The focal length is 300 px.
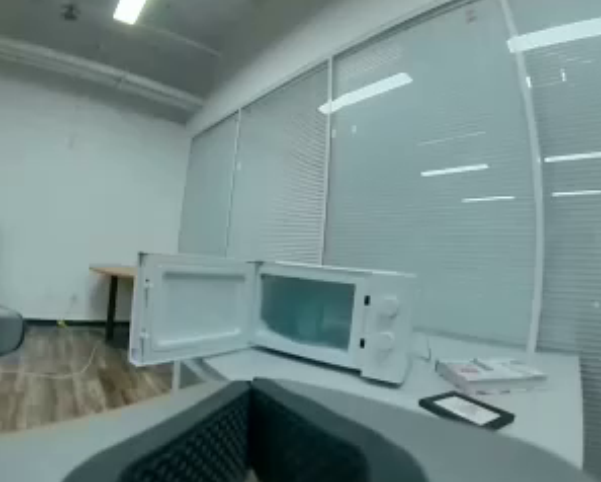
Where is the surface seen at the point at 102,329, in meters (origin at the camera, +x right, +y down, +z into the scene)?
(-2.126, 0.988, 2.835)

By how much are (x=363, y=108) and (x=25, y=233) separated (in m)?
3.31

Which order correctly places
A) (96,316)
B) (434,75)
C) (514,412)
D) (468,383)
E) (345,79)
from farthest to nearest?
(96,316), (345,79), (434,75), (468,383), (514,412)

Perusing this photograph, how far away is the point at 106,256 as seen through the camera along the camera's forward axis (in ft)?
9.52

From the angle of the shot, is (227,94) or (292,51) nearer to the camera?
(292,51)

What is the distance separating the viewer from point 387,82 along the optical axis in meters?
1.57

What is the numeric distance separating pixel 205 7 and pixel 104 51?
1238 millimetres

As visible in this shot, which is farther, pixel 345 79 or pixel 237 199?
pixel 237 199

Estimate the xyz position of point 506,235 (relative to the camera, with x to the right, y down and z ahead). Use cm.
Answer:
(81.6, -1.5, 112.3)

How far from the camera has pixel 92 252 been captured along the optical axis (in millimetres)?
2809

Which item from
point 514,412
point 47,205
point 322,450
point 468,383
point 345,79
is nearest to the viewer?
point 322,450

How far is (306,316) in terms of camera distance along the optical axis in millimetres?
827

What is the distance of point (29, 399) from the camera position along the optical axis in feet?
4.10

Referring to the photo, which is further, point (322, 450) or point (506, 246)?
point (506, 246)

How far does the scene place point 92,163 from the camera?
2.80m

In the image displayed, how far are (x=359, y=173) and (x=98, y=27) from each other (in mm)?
3357

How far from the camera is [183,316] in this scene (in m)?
0.67

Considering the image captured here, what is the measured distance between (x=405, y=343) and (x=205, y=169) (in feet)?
9.36

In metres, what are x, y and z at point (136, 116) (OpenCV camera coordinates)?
(-1.893, -1.476, 3.096)

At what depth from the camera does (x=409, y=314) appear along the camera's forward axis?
0.66 metres

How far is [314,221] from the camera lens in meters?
1.87

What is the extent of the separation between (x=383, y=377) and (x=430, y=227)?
87.6 cm

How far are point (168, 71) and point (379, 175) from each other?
296.6 centimetres
